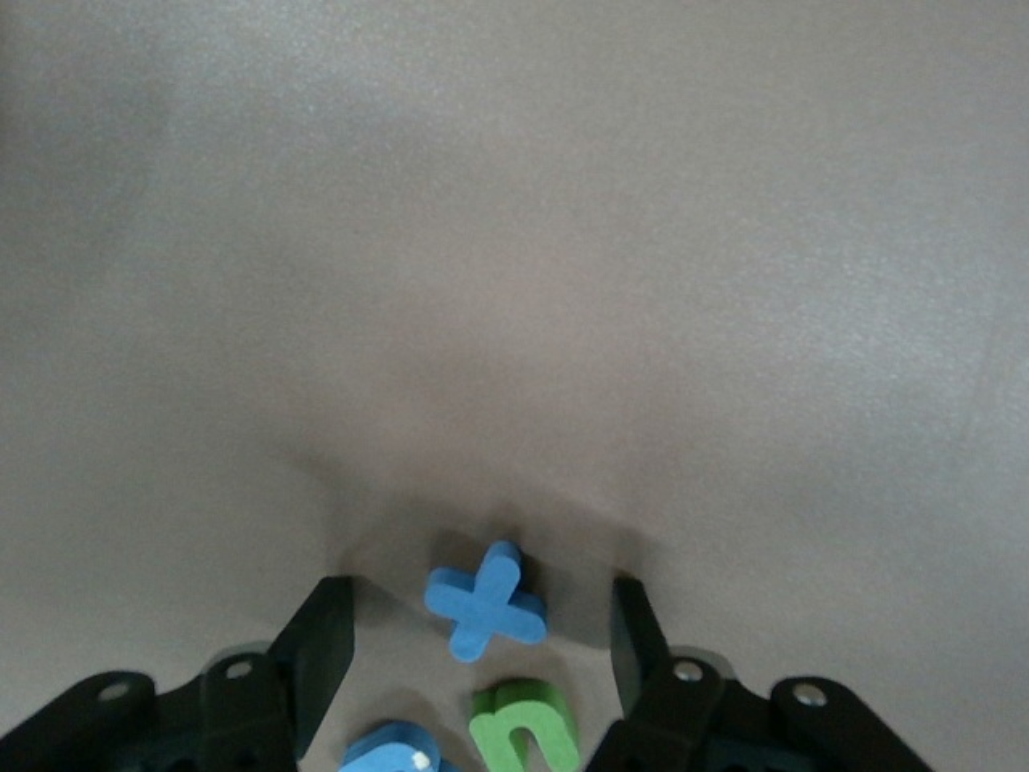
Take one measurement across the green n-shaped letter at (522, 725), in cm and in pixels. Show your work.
Real size: about 2.6 cm
Endpoints: (470, 725), (574, 725)
Size in the image = 574 - 470 = 104 px
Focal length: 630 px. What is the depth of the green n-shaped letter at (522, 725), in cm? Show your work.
Distance from the camera = focal length * real size / size in the image = 630 * 2.6 / 104 = 15.8 cm
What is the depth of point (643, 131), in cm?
12.7
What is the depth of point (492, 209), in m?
0.131
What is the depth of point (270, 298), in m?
0.137
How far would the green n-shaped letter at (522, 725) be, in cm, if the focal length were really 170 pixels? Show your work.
Distance from the camera = focal length * real size / size in the image = 170 * 2.6 / 104 = 4.2 cm
